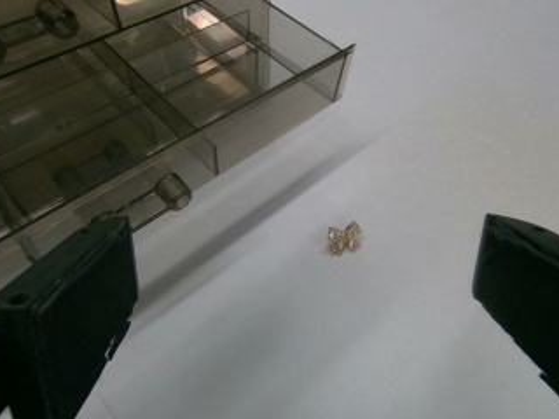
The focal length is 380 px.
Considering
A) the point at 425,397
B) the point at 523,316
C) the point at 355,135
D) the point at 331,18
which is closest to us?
the point at 523,316

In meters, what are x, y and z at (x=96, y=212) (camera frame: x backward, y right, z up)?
(-0.119, -0.058, -0.001)

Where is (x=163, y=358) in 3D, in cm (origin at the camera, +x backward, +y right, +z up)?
(-14.8, -4.6, -5.9)

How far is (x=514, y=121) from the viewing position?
23.9cm

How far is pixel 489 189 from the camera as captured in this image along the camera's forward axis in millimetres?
206

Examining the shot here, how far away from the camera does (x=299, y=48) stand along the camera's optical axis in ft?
0.61

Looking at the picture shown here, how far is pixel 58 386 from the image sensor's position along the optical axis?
0.197 ft

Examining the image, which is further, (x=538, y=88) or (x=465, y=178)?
(x=538, y=88)

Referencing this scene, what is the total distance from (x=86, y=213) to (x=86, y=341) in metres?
0.06

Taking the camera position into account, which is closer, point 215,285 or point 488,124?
point 215,285

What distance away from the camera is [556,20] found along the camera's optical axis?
1.030 ft

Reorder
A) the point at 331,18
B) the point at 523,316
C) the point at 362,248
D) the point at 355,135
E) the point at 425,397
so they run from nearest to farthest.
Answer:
the point at 523,316 → the point at 425,397 → the point at 362,248 → the point at 355,135 → the point at 331,18

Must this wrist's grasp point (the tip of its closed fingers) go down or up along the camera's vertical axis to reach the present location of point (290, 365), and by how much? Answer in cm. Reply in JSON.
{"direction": "down", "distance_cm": 5.4}

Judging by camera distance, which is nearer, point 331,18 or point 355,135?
point 355,135

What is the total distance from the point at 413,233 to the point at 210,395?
11.8 cm

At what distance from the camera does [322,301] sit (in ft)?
0.54

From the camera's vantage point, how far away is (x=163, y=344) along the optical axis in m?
0.15

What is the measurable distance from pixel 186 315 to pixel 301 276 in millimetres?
53

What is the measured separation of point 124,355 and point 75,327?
0.09m

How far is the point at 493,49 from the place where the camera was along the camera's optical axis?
0.933 feet

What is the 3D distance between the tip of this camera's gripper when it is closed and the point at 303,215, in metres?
0.08

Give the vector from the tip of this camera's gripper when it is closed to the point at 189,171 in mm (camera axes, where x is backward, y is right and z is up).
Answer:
(-26, -39, 22)

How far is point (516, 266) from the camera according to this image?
0.08m

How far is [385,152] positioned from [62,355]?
0.19 meters

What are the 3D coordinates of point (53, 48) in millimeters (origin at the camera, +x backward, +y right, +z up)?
(-131, -80, 57)

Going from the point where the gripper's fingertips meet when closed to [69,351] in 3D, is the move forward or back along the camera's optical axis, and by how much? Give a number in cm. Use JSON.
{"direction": "back", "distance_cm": 5.1}

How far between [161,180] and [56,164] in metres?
0.08
